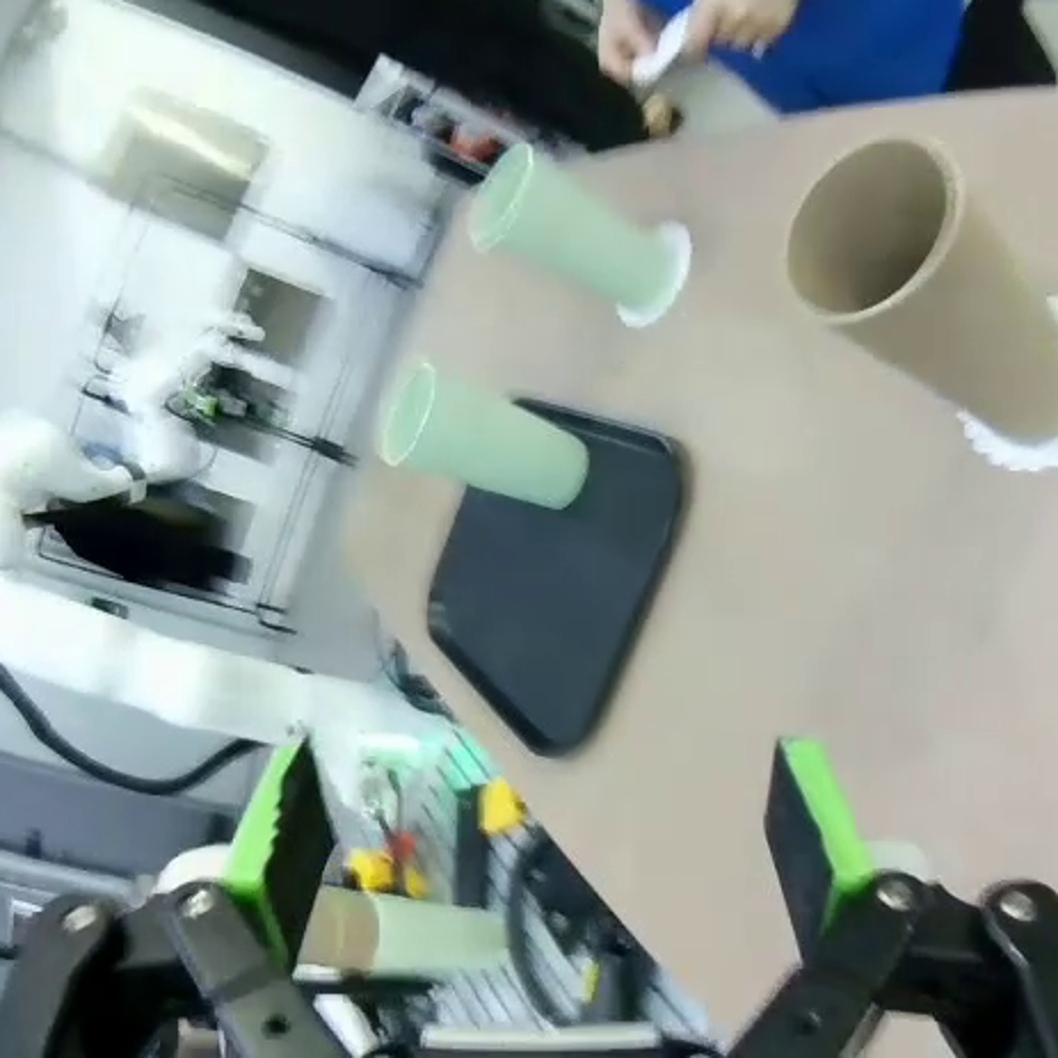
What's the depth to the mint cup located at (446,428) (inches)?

24.3 in.

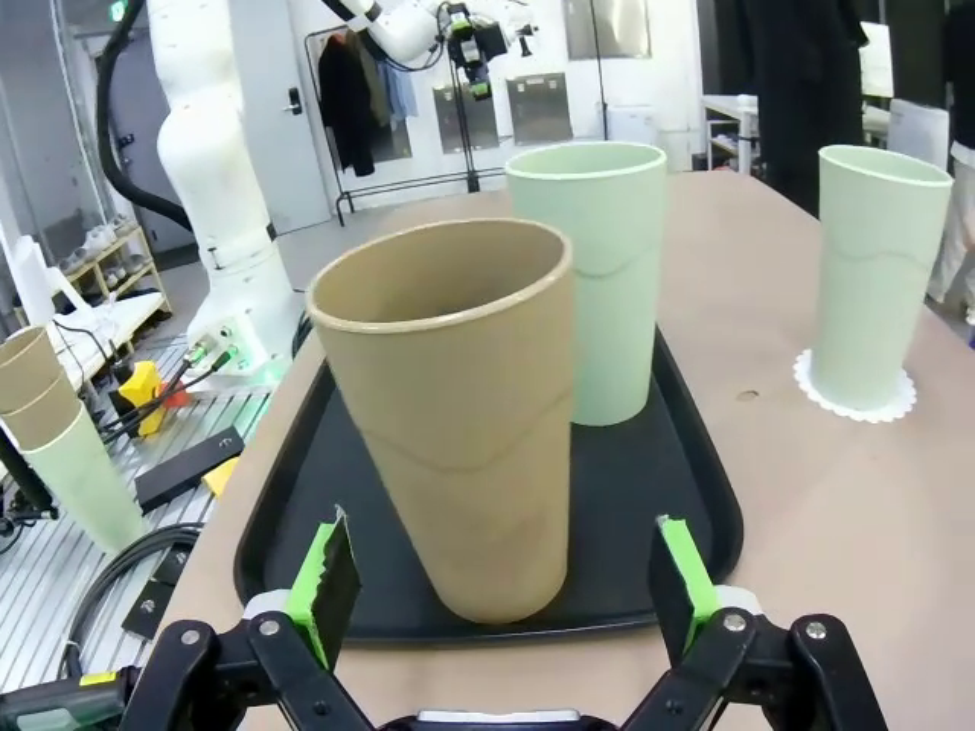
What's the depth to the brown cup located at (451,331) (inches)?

5.5 in.

